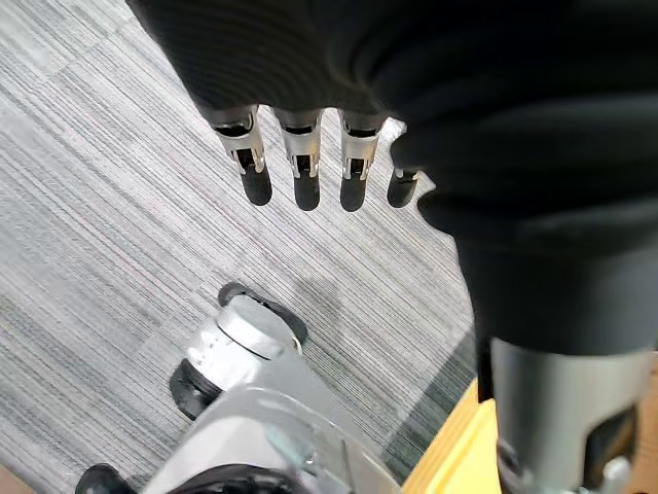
Input: From this vantage point, how far off is the spot at pixel column 208, row 271 in cm? Roughly is fine.
Output: 56 cm
Input: Looking at this photo, is the spot at pixel column 485, row 364 farther from the camera than the spot at pixel column 234, row 474?
Output: No
Input: From the camera's point of view, which is nearer: the spot at pixel column 403, row 281 or the spot at pixel column 332, row 433?
Output: The spot at pixel column 332, row 433
